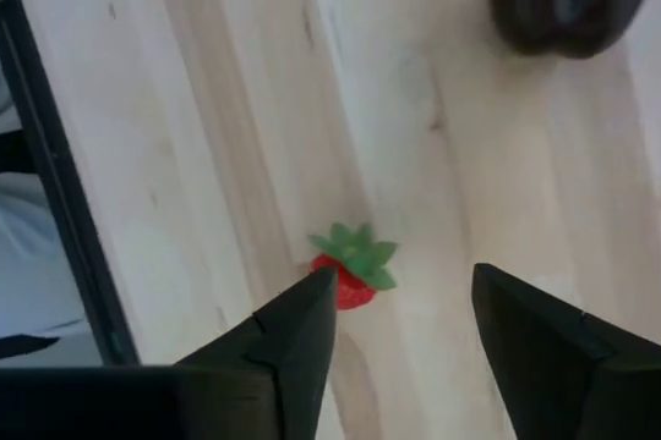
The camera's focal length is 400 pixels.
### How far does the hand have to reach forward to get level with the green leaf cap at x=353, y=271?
79 mm.

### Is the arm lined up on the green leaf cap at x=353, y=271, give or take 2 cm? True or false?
False.

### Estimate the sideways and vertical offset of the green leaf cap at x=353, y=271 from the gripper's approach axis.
21 mm left / 38 mm down.

